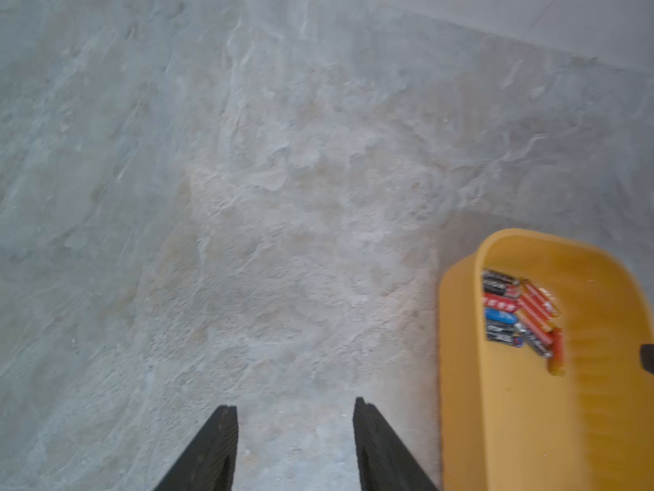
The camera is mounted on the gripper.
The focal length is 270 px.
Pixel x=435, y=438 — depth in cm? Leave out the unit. 23.7
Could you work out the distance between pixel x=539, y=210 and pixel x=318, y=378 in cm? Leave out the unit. 31.3
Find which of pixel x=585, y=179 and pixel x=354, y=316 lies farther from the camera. pixel x=585, y=179
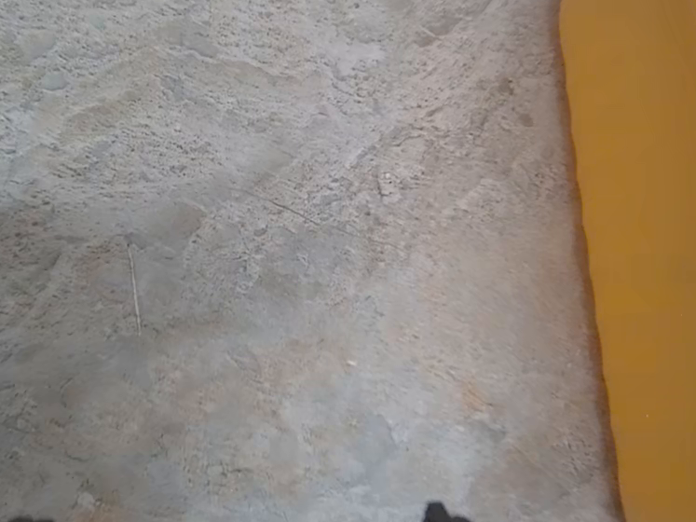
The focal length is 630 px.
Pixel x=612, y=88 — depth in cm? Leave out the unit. 20.9
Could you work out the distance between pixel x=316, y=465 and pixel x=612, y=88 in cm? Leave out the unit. 14.2
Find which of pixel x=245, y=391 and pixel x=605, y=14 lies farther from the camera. pixel x=605, y=14
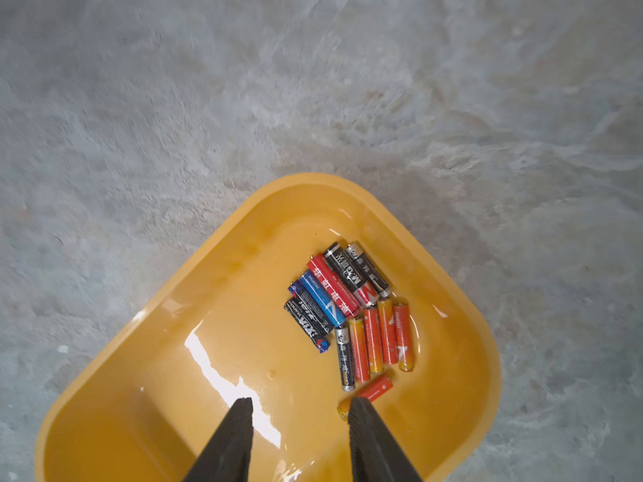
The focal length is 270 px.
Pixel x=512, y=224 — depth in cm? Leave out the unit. 21.1
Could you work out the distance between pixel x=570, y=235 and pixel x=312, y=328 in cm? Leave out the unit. 19.7
